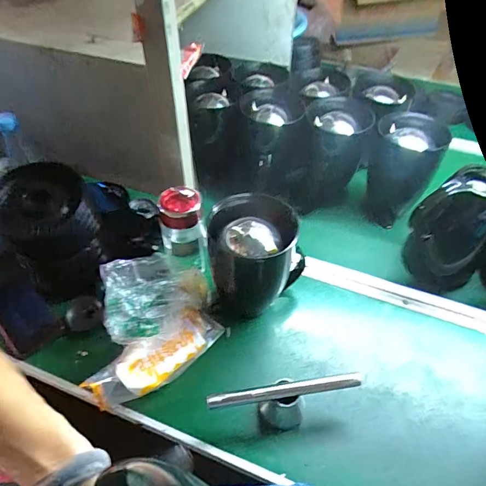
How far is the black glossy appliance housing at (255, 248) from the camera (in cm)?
61.7
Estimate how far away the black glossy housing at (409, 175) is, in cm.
83.5
